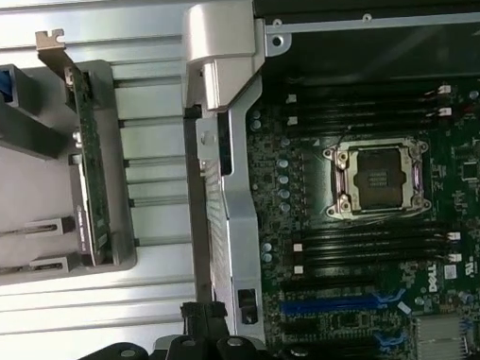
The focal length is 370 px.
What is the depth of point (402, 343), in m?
0.36
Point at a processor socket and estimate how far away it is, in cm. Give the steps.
Pixel: (378, 183)
Edges: (334, 181), (422, 176)
Span in the image = √((422 − 334)² + (181 − 176)²) = 88 px
Actual span ≈ 8.5 cm
Depth = focal length × actual span / span in the image = 370 × 8.5 / 88 = 35.7 cm
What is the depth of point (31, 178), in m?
0.36
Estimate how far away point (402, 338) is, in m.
0.35
